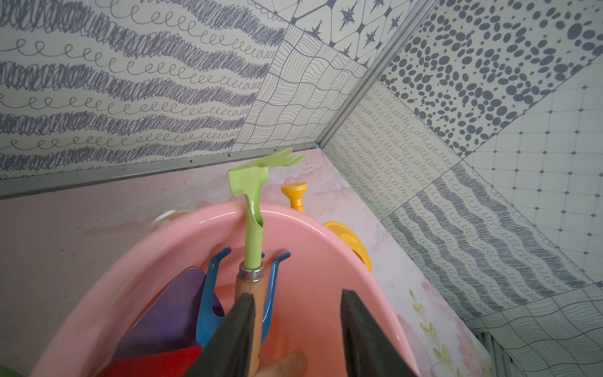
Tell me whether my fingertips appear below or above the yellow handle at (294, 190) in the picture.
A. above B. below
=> B
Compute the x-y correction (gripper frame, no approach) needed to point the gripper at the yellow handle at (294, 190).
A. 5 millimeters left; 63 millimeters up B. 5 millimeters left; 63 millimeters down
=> B
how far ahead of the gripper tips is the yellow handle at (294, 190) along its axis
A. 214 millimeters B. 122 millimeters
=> A
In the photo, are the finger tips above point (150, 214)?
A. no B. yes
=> A
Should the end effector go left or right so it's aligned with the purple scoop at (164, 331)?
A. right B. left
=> B
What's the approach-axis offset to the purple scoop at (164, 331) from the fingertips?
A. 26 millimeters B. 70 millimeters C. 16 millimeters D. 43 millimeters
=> A
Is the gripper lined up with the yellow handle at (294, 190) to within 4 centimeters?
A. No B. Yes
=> A
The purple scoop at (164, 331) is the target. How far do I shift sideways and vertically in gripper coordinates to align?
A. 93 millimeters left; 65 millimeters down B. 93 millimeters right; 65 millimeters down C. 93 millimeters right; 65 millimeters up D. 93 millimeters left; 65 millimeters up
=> A
